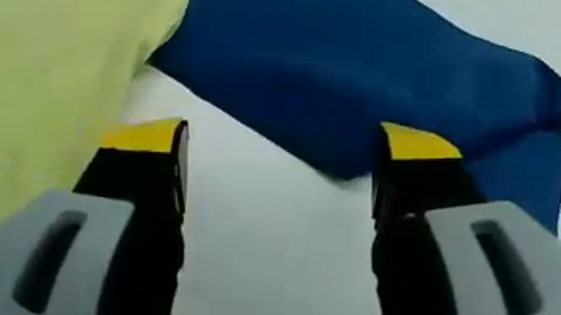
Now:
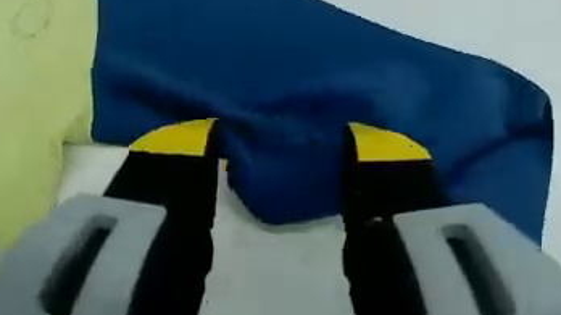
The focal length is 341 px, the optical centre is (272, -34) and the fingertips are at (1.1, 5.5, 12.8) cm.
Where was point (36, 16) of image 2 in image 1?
out of view
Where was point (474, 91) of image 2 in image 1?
[512, 79]
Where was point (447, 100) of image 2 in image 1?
[487, 85]
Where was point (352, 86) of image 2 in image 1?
[409, 64]
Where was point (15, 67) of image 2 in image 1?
[98, 0]
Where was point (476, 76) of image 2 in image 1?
[514, 68]
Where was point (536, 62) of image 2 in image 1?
out of view
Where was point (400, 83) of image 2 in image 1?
[449, 66]
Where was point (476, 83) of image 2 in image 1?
[514, 73]
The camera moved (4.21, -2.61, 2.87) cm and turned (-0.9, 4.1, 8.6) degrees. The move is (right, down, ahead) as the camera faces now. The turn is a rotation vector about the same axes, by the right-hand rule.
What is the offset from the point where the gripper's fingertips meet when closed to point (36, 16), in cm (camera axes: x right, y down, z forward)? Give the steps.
In image 1: out of view, so can't triangulate
Depth ~ 19.1 cm
Right of the camera ~ -16.2 cm
Down from the camera ~ 3.4 cm
From the fingertips = (right, down, depth) - fingertips = (-16.2, 3.4, 19.1) - (1.1, 5.5, 12.8) = (-17.3, -2.1, 6.3) cm
If I closed now, would that point be between the fingertips? no
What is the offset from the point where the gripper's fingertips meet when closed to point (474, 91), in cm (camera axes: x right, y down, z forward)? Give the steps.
In image 1: (512, 79)
Lens distortion: too large to triangulate
Depth ~ 13.3 cm
Right of the camera ~ 9.6 cm
Down from the camera ~ 5.9 cm
From the fingertips = (right, down, depth) - fingertips = (9.6, 5.9, 13.3) - (1.1, 5.5, 12.8) = (8.5, 0.4, 0.5) cm
If I closed now, would that point be between the fingertips? no
